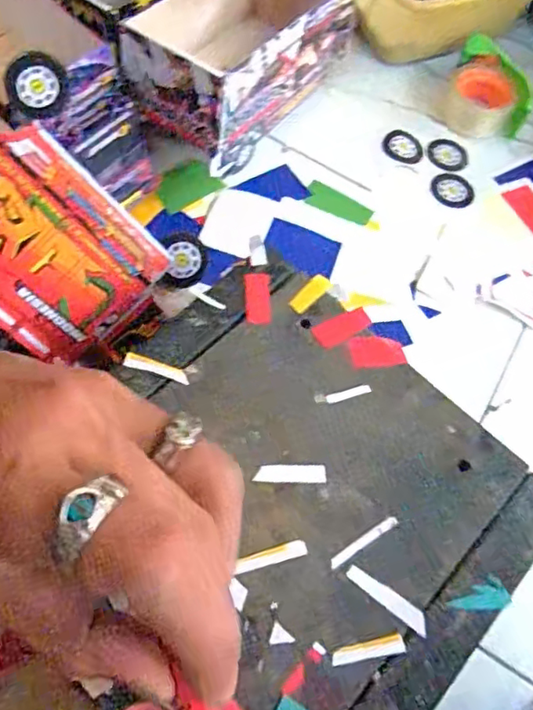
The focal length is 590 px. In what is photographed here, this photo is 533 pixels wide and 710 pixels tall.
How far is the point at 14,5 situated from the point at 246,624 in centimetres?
64.0

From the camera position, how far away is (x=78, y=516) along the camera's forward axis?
0.135m

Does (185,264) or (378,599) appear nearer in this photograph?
(378,599)

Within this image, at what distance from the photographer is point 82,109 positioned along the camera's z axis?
1.838 ft

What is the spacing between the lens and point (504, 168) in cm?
77.4

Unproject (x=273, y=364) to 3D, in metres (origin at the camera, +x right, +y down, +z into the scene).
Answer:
(0.004, 0.006, 0.414)

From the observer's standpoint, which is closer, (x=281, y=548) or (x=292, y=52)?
(x=281, y=548)

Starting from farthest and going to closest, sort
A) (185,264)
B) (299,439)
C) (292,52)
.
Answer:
(292,52) > (185,264) > (299,439)

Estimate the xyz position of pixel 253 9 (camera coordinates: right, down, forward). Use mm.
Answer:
(-16, -439, 720)

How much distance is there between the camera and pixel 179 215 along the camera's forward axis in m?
0.694

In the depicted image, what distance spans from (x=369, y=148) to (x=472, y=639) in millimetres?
594

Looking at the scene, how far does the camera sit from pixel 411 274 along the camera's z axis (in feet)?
2.279

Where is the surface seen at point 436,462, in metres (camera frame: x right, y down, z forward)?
(0.109, 0.069, 0.395)

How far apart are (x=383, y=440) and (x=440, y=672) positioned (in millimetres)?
131

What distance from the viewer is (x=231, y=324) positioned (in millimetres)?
422

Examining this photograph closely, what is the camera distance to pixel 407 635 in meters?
0.352

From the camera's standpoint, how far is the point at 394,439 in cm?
39.9

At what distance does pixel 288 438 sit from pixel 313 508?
1.82 inches

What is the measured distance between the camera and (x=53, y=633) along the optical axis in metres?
0.177

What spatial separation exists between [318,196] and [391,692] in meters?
0.544

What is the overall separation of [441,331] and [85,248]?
40.2cm

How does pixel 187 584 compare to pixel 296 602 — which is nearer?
pixel 187 584

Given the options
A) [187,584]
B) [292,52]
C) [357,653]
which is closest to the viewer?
[187,584]
